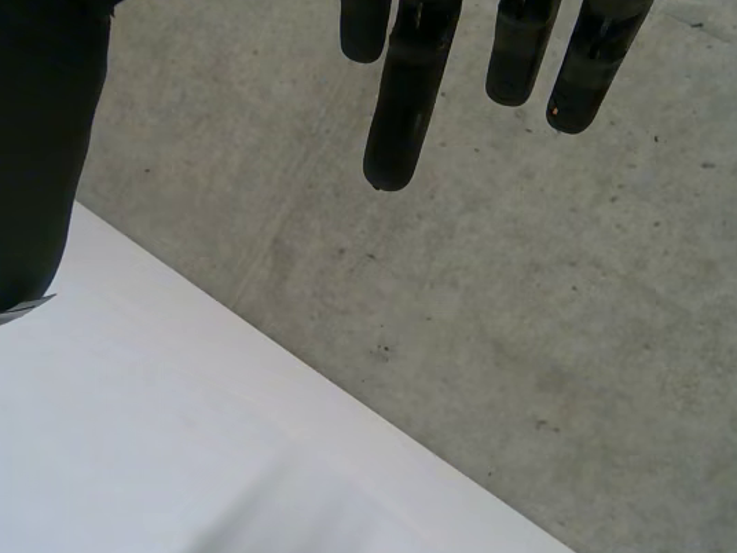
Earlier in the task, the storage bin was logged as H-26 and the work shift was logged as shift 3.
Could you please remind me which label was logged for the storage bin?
The storage bin was logged as H-26.
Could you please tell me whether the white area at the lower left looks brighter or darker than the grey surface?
The white area looks brighter than the grey surface.
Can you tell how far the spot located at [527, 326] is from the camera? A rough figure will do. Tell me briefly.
Somewhere near 25in.
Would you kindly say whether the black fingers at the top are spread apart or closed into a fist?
The black fingers are extended and spread apart, not closed into a fist.
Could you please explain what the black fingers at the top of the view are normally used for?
They are normally used for gripping and handling objects.
